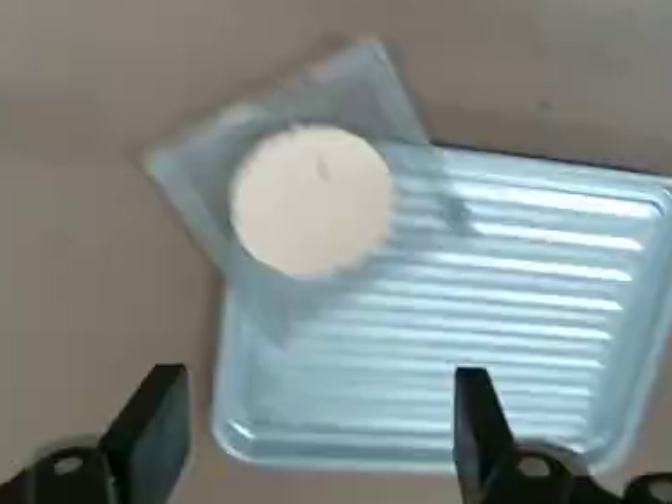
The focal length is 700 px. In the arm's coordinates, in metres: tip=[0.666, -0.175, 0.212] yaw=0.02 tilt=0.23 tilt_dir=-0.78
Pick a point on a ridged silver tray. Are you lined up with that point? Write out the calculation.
Ridged silver tray: pixel (501, 337)
Where the gripper would land: (284, 157)
Error right in the image ≈ 0.122 m
Error up in the image ≈ -0.120 m
Image right, in the arm's axes = (cos(yaw), sin(yaw)) = (cos(0.02), sin(0.02)) = (1.000, 0.020)
Image up, in the arm's axes = (-sin(yaw), cos(yaw)) = (-0.020, 1.000)
Move = error right * image right + error up * image up = 0.122 * (1.000, 0.020) + (-0.120) * (-0.020, 1.000) = (0.124, -0.118) m
Goal = tip + move = (0.666, -0.175) + (0.124, -0.118) = (0.790, -0.293) m
Distance to move = sqrt(0.124^2 + (-0.118)^2) = 0.171 m
Lined up (within 0.02 m)? 0.171 >= 0.02, so no
